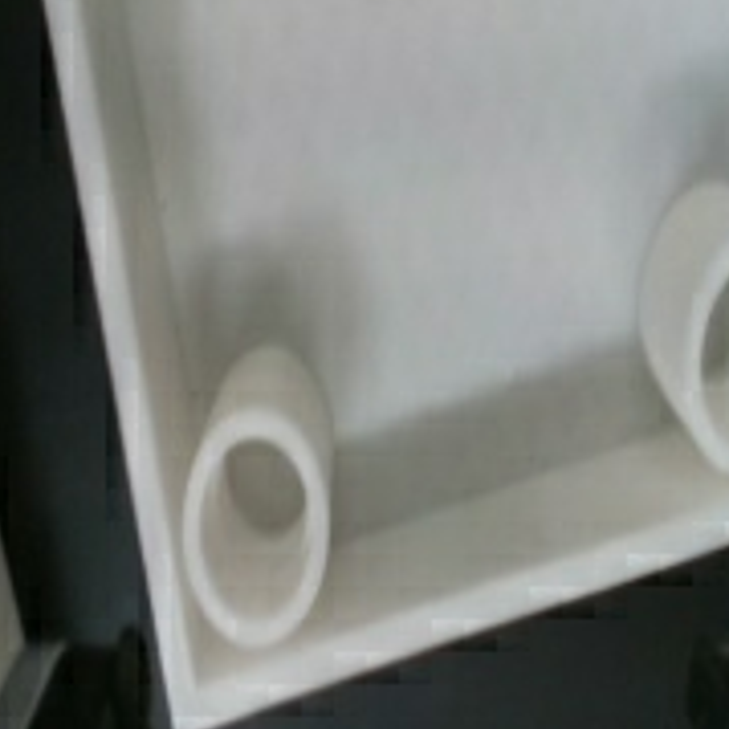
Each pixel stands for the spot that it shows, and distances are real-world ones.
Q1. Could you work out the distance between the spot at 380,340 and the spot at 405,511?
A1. roughly 2.8 cm

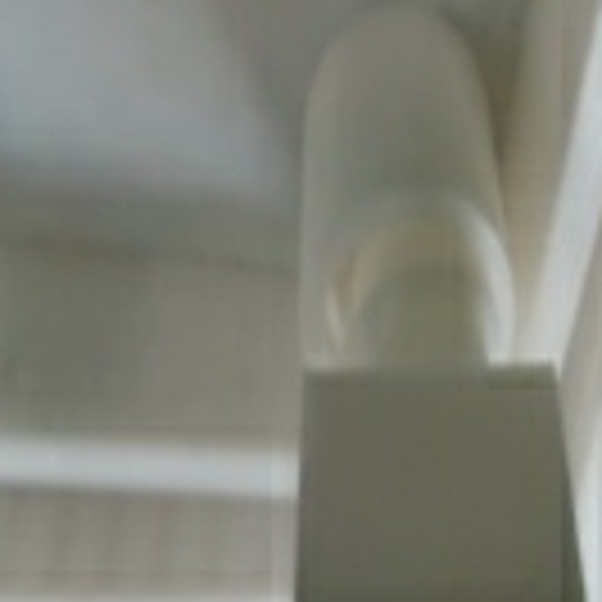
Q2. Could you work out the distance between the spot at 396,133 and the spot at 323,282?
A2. roughly 1.7 cm

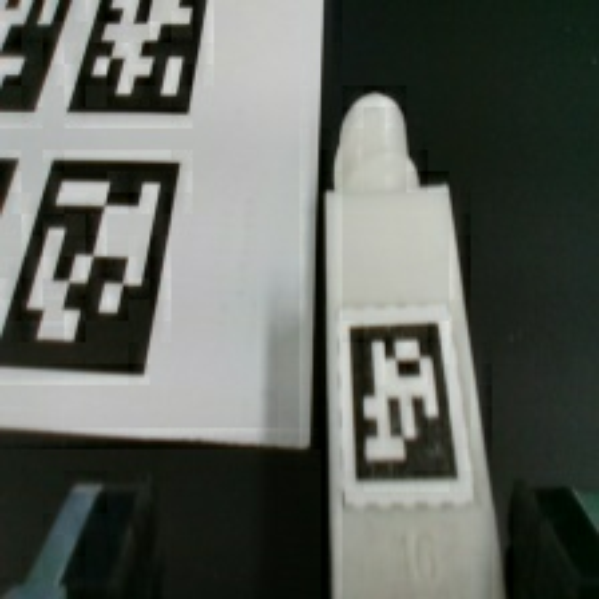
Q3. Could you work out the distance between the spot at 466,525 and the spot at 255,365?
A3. roughly 7.0 cm

